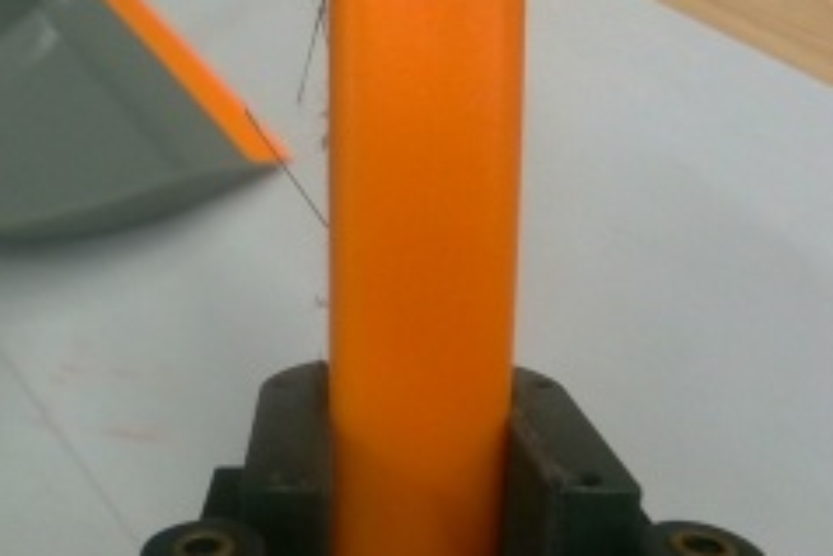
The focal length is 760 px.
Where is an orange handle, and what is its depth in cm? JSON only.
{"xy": [428, 19], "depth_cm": 8.1}
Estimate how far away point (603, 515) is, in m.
0.07
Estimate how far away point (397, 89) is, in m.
0.08
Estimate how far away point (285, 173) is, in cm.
29.5
